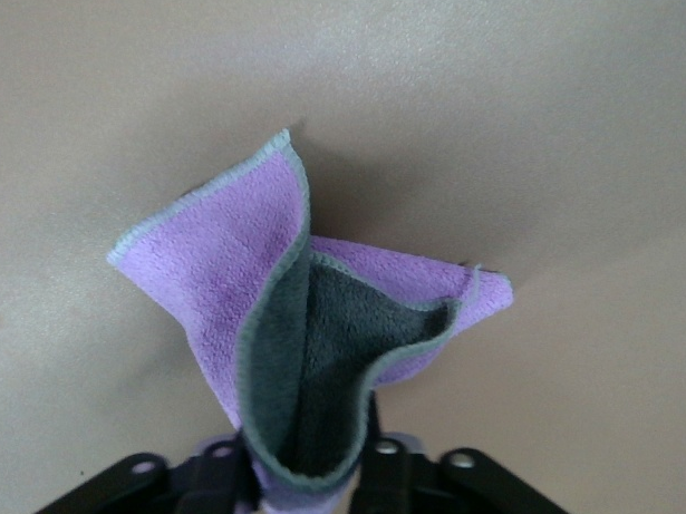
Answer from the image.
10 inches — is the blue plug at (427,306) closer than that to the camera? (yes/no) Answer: There isn't a blue plug in this view.
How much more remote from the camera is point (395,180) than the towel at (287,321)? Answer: 0.9 inches
